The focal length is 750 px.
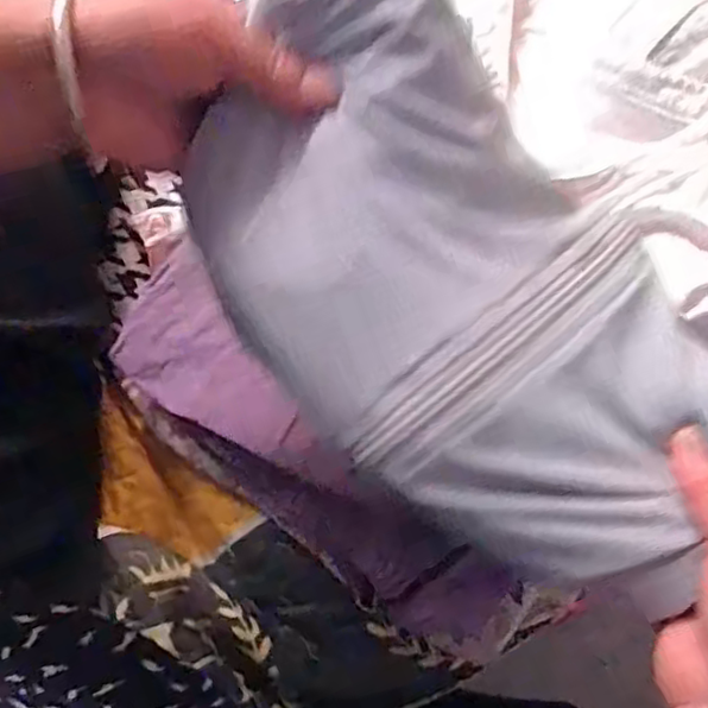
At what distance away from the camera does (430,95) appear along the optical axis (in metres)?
0.308

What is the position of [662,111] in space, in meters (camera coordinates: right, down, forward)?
(0.209, -0.164, 0.519)

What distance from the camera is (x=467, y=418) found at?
29.0 centimetres

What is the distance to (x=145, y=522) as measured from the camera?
0.486m

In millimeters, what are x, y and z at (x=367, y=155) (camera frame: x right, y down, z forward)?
(6, -79, 308)

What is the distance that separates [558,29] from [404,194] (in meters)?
0.325

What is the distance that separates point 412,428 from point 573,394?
66 millimetres

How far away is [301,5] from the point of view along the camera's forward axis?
0.306 m

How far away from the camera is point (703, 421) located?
0.993ft

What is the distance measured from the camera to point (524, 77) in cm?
55.2

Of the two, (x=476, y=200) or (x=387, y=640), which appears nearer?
(x=476, y=200)

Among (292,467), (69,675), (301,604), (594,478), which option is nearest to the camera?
(594,478)

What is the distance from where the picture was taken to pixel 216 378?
43.3 centimetres

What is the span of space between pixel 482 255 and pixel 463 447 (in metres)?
0.077

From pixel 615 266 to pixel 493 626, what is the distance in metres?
0.219

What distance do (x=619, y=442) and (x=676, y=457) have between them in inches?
0.96

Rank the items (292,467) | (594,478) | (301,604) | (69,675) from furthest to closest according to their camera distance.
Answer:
(301,604)
(292,467)
(69,675)
(594,478)

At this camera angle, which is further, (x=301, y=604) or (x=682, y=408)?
(x=301, y=604)

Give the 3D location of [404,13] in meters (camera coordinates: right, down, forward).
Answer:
(0.020, -0.133, 0.304)

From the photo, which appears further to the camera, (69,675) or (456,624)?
(456,624)

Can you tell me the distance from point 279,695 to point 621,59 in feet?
1.567

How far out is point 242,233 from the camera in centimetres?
31.7

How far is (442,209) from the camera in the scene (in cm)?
30.6
